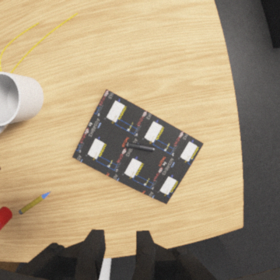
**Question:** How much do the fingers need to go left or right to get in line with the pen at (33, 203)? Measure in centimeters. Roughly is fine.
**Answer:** 20 to the left

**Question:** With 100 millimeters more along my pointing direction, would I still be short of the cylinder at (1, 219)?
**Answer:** Yep.

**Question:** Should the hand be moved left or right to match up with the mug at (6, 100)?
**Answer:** left

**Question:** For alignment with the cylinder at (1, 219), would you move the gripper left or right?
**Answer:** left

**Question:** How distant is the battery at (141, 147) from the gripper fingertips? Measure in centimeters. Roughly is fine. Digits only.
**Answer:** 26

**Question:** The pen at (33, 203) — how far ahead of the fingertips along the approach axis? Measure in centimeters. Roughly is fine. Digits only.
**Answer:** 26

